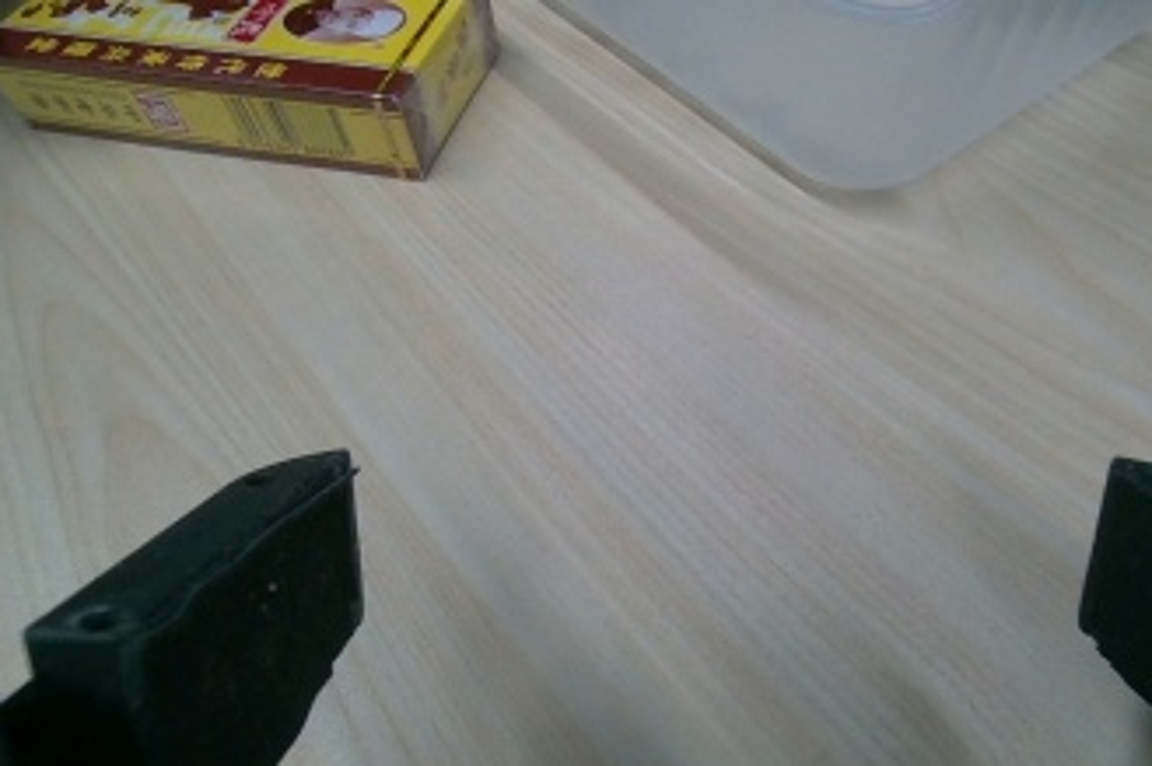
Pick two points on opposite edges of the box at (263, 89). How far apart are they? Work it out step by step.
True span: about 12.4 cm
Opposite edges: (1, 89), (474, 89)
Span in pixels = 474 - 1 = 473 px
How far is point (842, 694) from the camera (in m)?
0.121
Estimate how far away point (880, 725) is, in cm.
11.8
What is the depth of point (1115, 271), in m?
0.166
